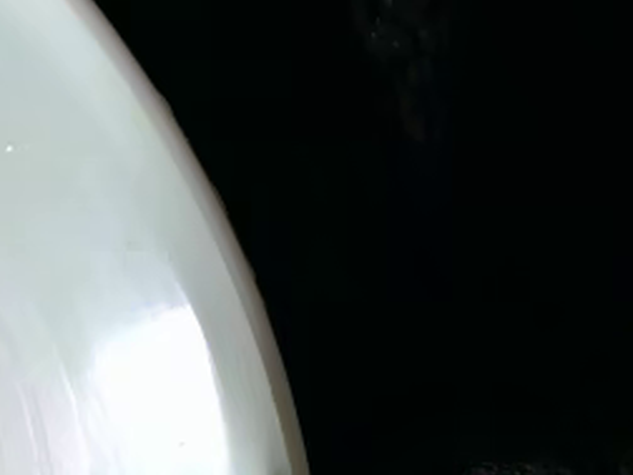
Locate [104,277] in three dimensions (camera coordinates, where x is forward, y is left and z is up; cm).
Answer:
(9.7, 2.6, -0.5)

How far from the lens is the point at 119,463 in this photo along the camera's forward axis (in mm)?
101

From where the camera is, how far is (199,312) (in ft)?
0.313

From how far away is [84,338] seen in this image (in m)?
0.098

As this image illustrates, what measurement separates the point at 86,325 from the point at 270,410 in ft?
0.081

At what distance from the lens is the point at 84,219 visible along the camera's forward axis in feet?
0.315

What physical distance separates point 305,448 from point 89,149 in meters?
0.045

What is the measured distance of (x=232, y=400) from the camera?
0.097m

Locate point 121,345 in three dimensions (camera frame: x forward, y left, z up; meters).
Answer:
(0.098, 0.024, -0.013)

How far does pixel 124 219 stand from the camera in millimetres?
95

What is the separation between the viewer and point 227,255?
0.094 metres

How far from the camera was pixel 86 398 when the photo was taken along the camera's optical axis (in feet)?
0.328

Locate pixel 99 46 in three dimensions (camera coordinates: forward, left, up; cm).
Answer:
(9.3, 2.5, 2.2)

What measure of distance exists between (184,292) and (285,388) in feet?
0.056

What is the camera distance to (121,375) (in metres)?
0.098
